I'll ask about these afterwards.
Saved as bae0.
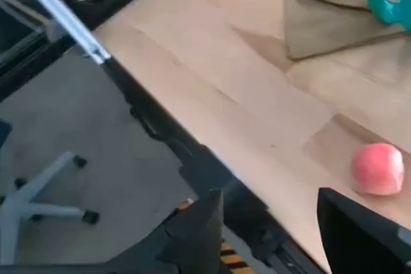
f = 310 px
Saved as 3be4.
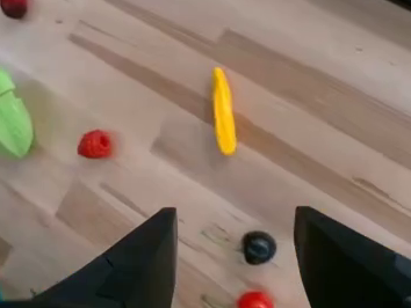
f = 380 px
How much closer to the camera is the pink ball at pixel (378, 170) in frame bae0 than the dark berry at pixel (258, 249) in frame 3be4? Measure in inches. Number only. 3.3
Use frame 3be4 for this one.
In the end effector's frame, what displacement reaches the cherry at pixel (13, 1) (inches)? 6.8 to the left, 2.7 up, 9.6 forward
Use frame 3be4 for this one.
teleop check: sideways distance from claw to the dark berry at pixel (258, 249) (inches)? 1.1 to the right
